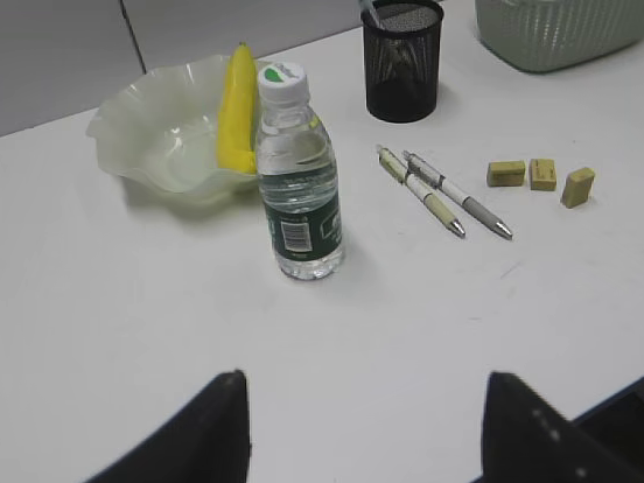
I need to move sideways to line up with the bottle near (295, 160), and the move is 0.042 meters to the left.
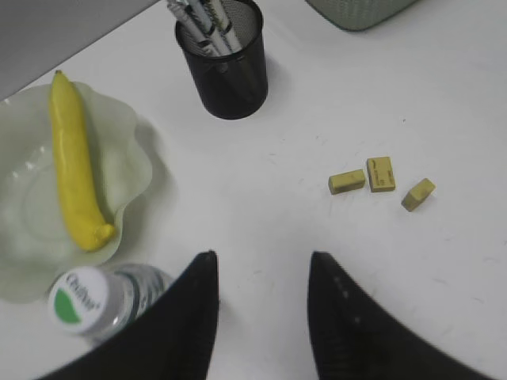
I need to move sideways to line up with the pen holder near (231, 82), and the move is 0.026 meters to the left.
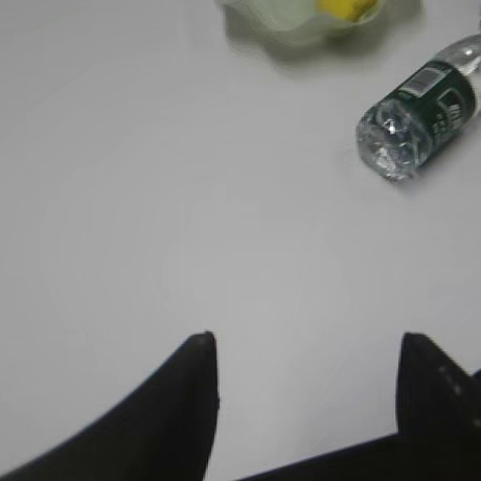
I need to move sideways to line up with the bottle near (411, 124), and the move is 0.081 meters to the right.
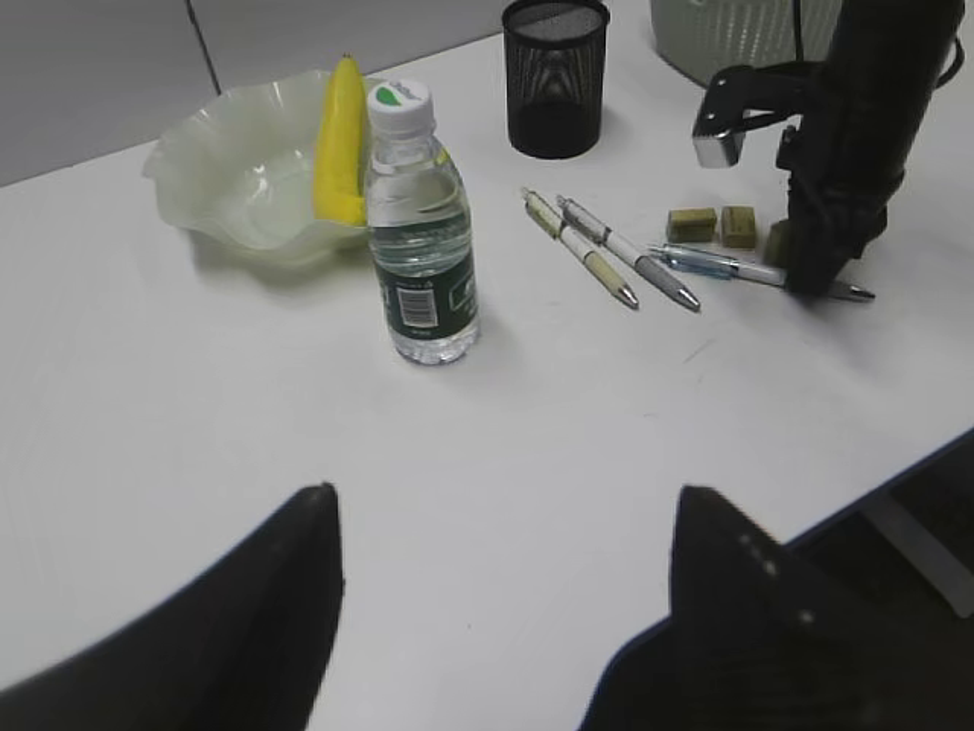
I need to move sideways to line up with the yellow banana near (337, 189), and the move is 0.112 meters to the left.
